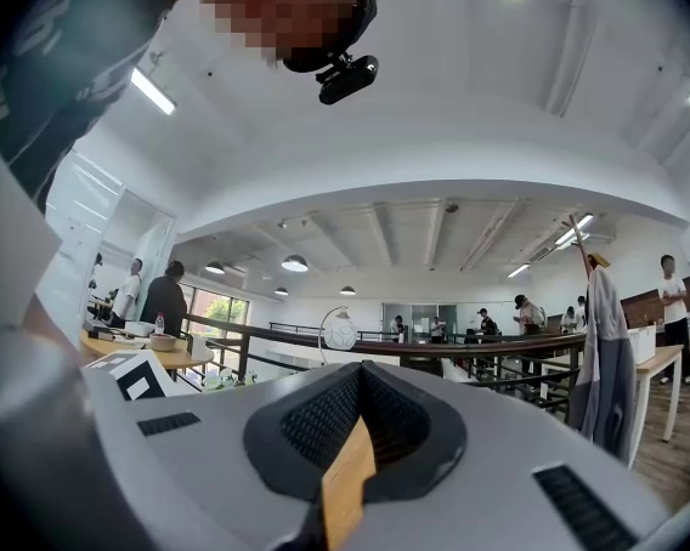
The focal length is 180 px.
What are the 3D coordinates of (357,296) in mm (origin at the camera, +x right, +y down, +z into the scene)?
(422, 716, 6107)

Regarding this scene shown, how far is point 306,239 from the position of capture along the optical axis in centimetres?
466.8

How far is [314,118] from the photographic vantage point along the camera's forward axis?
1.942m

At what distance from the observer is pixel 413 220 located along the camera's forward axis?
3.686 meters

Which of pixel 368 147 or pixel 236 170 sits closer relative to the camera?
pixel 368 147

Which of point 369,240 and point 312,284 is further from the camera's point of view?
point 312,284

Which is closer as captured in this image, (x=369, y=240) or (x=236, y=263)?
(x=369, y=240)

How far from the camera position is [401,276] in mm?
5900

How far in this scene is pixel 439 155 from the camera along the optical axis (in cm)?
121.1

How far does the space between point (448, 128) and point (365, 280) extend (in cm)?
513.7

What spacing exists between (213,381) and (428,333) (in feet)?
19.976

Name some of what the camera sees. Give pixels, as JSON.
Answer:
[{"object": "thin orange strip", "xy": [345, 484]}]

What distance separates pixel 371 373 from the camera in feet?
0.304

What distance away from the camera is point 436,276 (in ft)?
18.414

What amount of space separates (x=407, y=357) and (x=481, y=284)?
230.00 inches

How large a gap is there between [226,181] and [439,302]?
6.118 m

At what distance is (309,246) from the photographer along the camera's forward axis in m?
5.030

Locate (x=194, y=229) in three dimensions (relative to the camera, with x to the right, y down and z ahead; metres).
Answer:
(-2.145, -0.630, 2.211)
